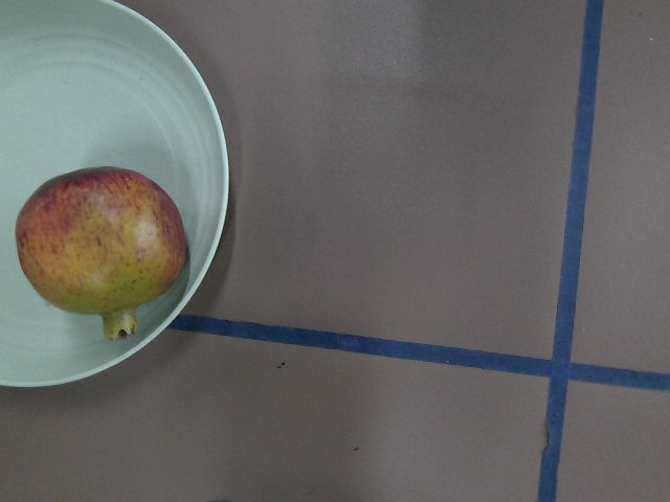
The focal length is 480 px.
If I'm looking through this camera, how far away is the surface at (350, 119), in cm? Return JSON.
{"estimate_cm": 29.2}
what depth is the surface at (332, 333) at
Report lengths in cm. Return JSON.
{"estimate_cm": 28.6}
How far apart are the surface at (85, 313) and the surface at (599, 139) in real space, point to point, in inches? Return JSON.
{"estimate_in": 11.7}
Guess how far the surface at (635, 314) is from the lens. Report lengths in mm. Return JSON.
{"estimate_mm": 276}
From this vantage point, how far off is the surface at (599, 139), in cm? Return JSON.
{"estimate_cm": 28.2}
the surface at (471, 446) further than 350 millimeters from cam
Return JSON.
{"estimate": false}
